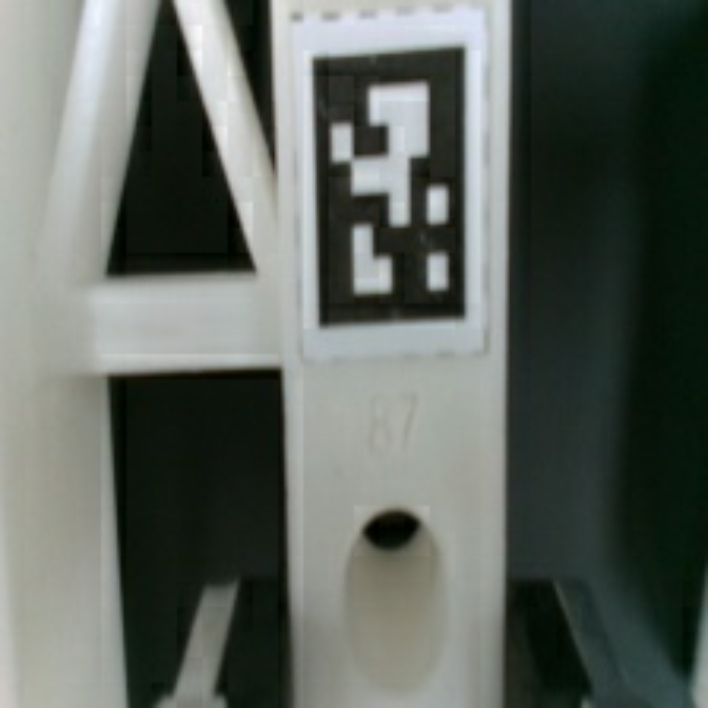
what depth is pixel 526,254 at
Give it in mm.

The camera is 115 mm from pixel 526,254.

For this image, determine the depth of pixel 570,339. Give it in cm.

Looks like 11.7 cm.

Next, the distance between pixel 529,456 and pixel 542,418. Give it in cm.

The distance is about 0.6 cm.

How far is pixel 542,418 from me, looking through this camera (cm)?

Close to 11.8 cm.

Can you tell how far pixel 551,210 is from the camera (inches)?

It's roughly 4.5 in from the lens.

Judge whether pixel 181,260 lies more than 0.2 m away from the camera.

no

